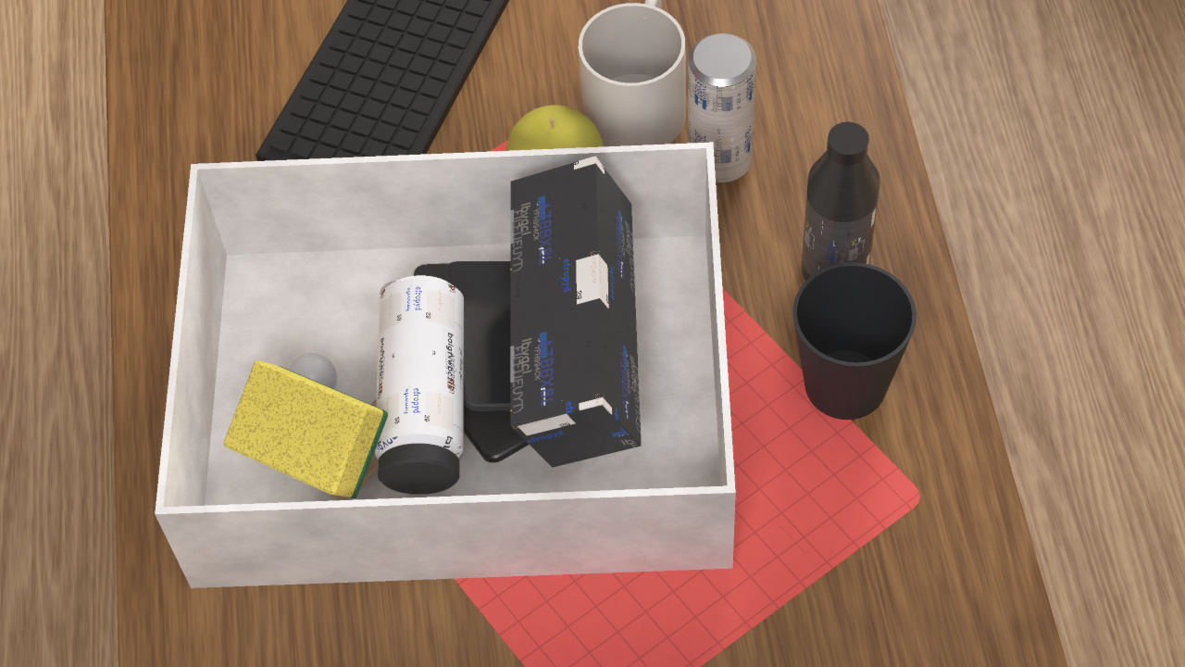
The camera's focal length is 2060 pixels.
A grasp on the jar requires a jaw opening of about 0.06 m.
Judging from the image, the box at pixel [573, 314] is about 0.22 m long.
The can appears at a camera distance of 1.60 m.
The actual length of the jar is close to 0.16 m.
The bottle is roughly 0.05 m across.
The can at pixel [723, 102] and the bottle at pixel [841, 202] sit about 0.14 m from each other.
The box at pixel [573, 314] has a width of 0.09 m.
